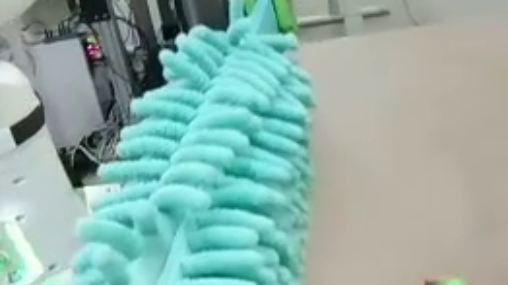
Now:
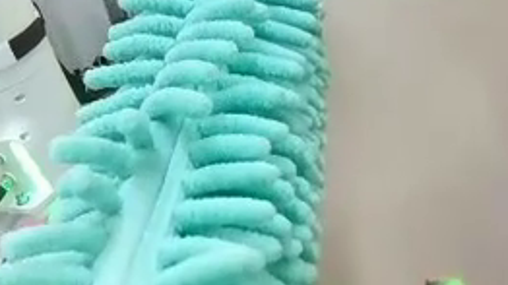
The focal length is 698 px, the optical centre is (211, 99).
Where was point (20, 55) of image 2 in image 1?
[20, 141]
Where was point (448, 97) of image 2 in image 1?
[426, 199]
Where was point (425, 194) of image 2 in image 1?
out of view
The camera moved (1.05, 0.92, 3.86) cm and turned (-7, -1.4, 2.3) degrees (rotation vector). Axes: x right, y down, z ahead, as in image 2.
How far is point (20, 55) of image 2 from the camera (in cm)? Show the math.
In image 1: (20, 141)
Lens distortion: too large to triangulate
Depth by eye ≈ 71.7 cm
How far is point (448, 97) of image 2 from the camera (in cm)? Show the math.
In image 1: (426, 199)
Lens distortion: too large to triangulate
Depth by eye ≈ 54.3 cm
